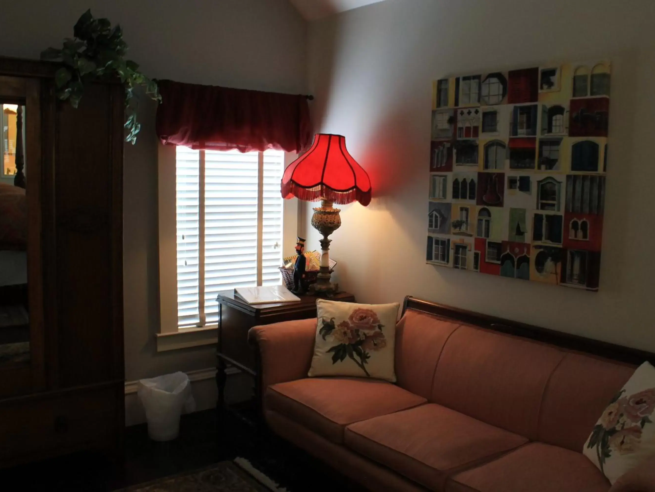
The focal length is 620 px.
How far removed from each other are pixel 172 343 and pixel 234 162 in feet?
3.71

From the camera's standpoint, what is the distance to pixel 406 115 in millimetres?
3338

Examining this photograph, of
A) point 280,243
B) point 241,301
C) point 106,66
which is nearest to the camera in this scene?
point 106,66

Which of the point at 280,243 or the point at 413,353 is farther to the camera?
the point at 280,243

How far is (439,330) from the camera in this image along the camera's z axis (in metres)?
3.01

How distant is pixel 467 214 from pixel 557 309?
61cm

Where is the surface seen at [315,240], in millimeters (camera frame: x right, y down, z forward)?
(-78, -36, 4027)

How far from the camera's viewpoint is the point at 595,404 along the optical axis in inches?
92.0

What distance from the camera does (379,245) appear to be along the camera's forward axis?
3.53 metres

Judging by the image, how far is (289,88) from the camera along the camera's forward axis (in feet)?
13.0

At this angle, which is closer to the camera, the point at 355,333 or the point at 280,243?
the point at 355,333

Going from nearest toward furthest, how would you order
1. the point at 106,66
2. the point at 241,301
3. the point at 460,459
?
the point at 460,459 → the point at 106,66 → the point at 241,301

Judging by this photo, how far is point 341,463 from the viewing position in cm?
257

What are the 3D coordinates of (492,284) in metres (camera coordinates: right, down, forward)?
(0.77, 0.18, 2.94)

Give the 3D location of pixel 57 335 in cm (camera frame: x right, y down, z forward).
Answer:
(-124, 41, 283)

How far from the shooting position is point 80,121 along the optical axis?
278 centimetres

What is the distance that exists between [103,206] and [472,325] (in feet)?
5.98

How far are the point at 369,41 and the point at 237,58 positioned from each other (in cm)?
79

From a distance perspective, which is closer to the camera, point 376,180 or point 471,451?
point 471,451

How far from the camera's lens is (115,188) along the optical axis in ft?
9.49

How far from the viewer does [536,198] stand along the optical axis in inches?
106

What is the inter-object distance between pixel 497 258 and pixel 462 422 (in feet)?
2.51

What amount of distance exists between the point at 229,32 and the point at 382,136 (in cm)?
111
